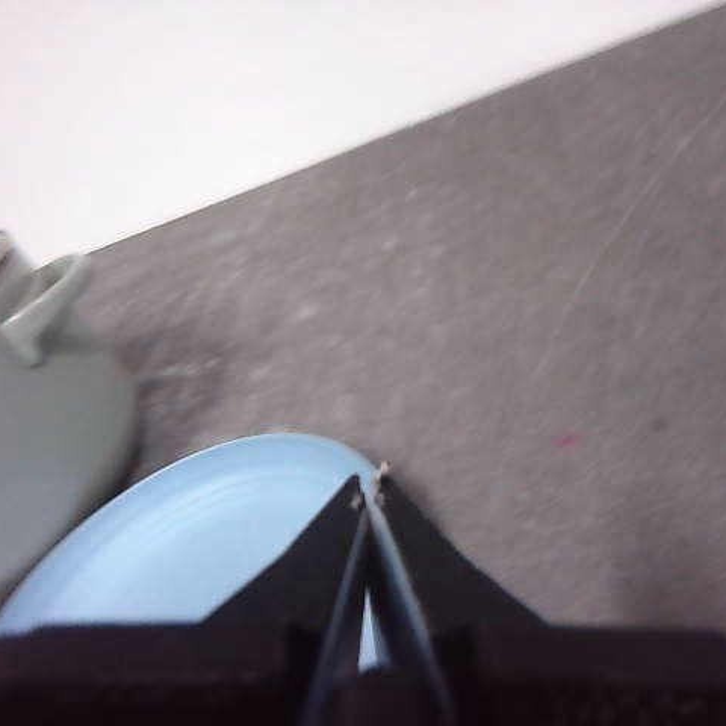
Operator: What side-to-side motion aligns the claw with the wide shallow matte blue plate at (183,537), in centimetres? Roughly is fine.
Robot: 9 centimetres to the left.
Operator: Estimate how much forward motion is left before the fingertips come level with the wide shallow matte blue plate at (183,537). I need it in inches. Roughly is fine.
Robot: 6 inches.
